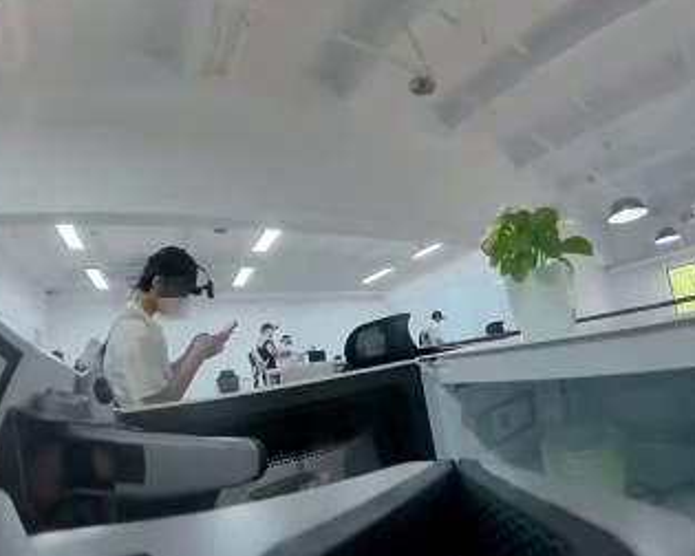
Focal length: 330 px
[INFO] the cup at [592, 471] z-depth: 0.6 feet.
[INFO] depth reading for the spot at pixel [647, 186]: 11.6 feet.
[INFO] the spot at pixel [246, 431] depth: 0.9 feet.
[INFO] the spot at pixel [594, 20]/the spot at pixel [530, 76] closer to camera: The spot at pixel [594, 20].
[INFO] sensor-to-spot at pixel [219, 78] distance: 9.1 feet.
